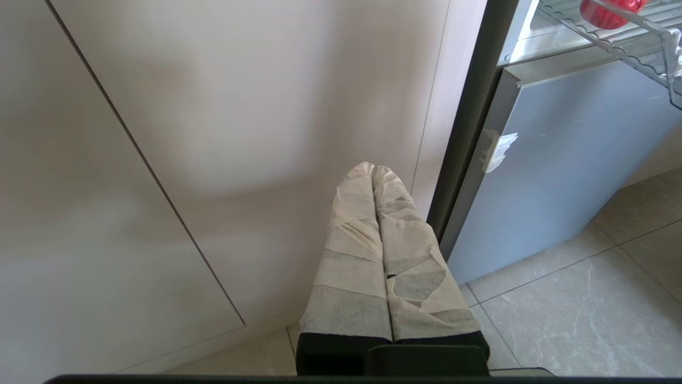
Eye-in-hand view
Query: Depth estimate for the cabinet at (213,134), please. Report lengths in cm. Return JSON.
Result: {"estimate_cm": 47.4}
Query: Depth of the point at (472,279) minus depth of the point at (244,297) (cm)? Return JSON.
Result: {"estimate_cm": 30.6}
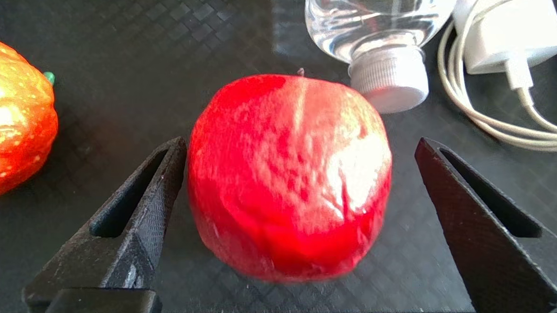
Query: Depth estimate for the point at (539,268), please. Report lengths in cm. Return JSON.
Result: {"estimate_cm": 6.5}
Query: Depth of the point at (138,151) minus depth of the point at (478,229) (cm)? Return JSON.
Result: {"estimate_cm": 8.9}
